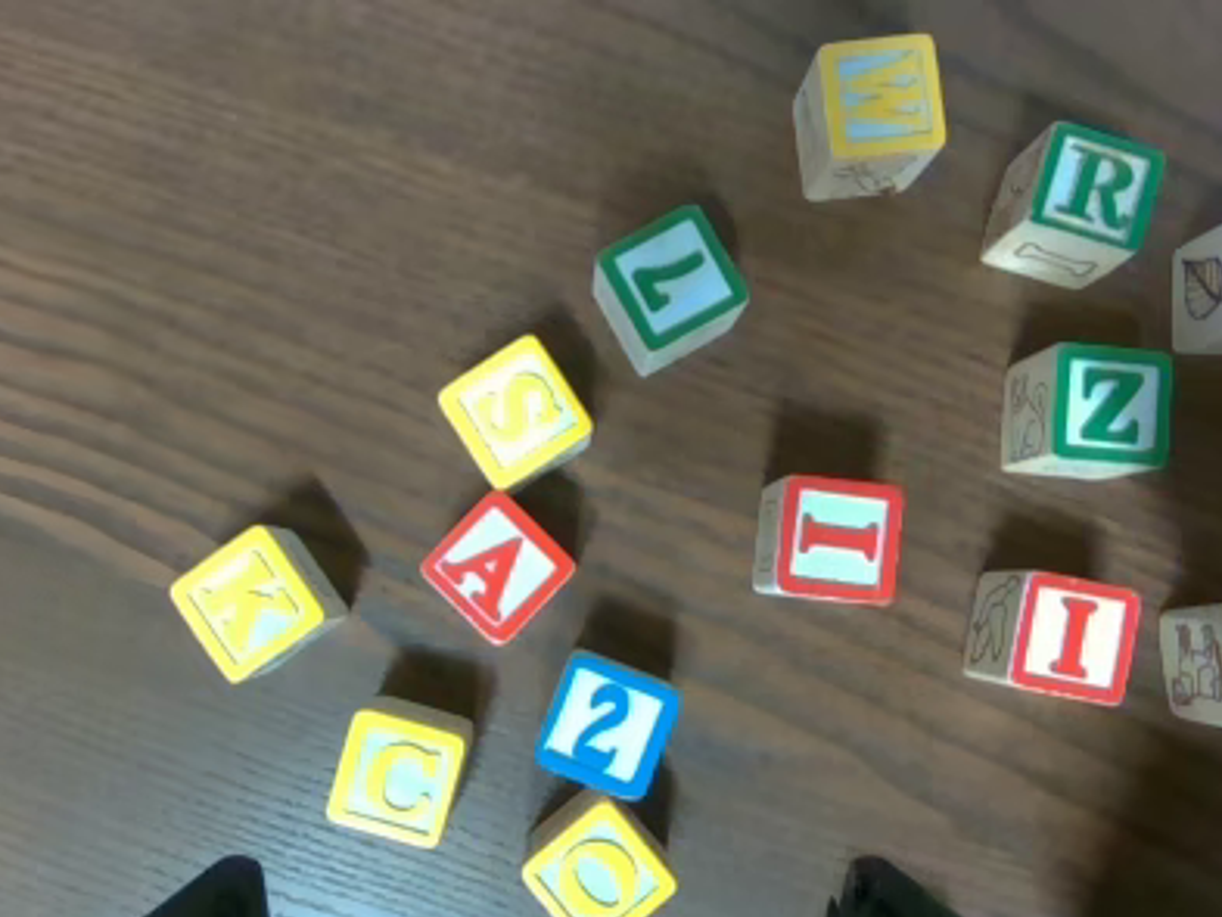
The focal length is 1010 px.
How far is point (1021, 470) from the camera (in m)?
0.283
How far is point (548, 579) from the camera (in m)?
0.255
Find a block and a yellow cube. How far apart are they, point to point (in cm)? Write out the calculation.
Block: pixel (670, 290), depth ≈ 25.7 cm
Yellow cube: pixel (511, 405), depth ≈ 25.7 cm
Offset across the image ≈ 5.0 cm
Depth offset = 25.7 - 25.7 = 0.0 cm
Distance = √(offset across the image² + depth offset²) = √(5.0² + 0.0²) = 5.0 cm
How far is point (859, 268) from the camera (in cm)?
28.6
